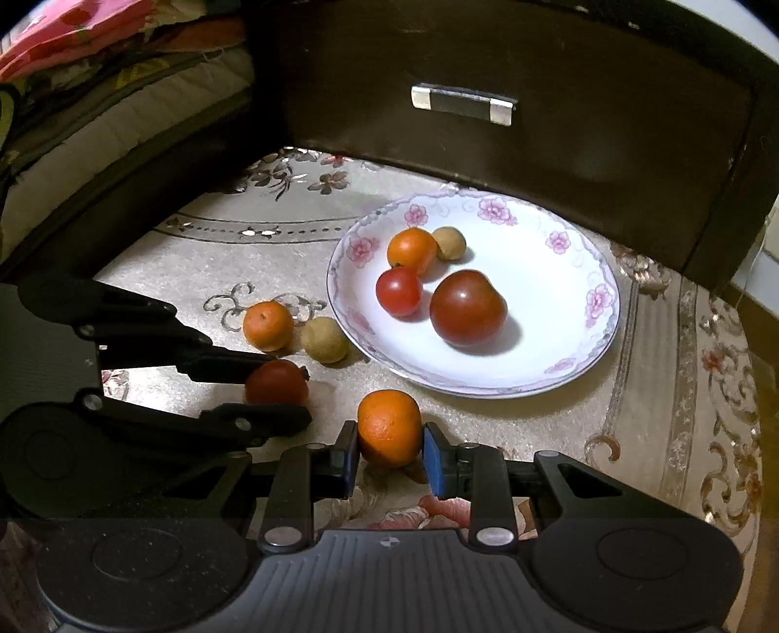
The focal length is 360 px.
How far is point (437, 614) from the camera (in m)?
0.038
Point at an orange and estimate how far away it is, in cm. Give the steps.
Position in the image: (388, 427)
Opposite edges: (389, 389), (389, 468)
Apparent span = 468 - 389 = 79 px
Actual span ≈ 3.1 cm
Depth = focal length · actual span / apparent span = 360 · 3.1 / 79 = 14.1 cm
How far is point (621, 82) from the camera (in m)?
0.165
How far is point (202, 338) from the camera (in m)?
0.155
